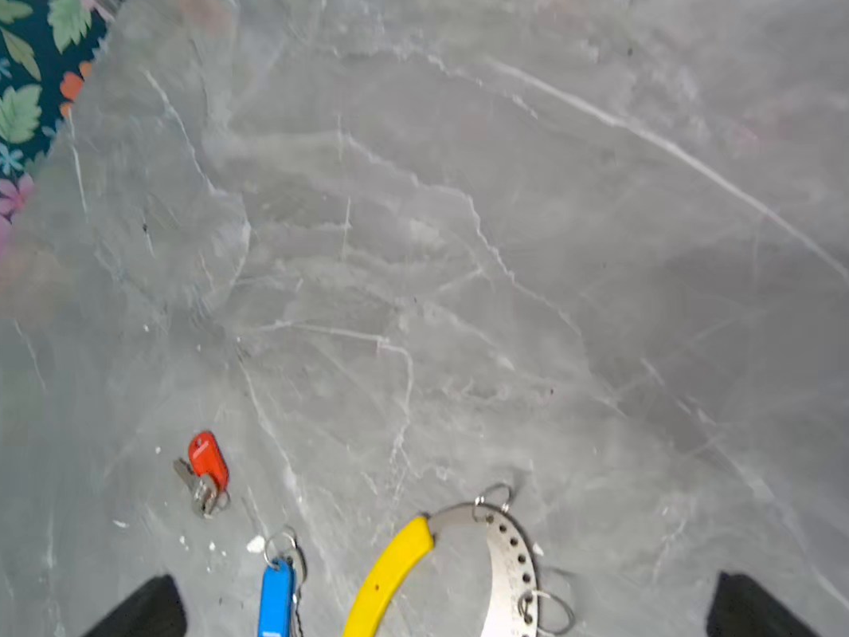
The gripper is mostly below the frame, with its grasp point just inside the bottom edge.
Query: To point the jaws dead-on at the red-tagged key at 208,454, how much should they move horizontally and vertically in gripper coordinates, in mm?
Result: To line the gripper up with the red-tagged key at 208,454 in its own frame, it should move 159 mm to the left and 167 mm down.
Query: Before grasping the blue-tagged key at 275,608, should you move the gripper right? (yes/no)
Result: no
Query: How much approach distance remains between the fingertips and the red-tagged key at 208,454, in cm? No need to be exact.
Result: Approx. 22 cm.
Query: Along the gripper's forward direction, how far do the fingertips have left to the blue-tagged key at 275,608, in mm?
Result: The blue-tagged key at 275,608: 134 mm.
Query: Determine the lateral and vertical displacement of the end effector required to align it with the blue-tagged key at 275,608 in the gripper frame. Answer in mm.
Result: Move the gripper 94 mm to the left and 195 mm down.
